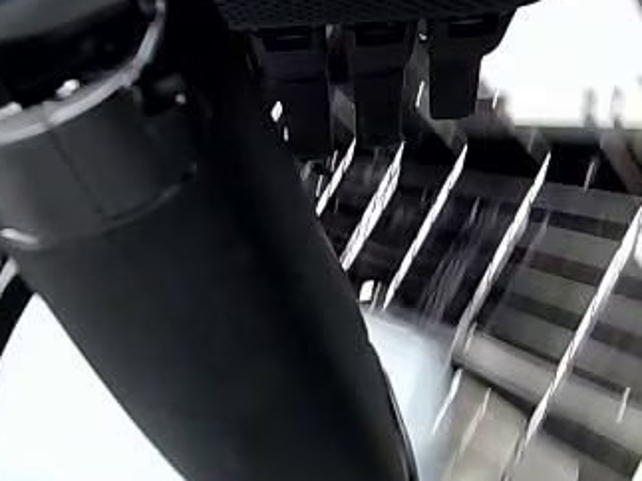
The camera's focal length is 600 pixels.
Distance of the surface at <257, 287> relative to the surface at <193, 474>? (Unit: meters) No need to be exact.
0.03 meters.
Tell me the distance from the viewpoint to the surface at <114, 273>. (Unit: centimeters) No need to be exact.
6 centimeters.
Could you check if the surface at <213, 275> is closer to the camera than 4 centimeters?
Nope.
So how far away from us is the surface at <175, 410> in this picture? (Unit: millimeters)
69 millimeters.
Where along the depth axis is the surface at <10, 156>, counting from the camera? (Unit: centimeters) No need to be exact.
5 centimeters.
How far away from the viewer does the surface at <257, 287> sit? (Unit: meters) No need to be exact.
0.06 meters.
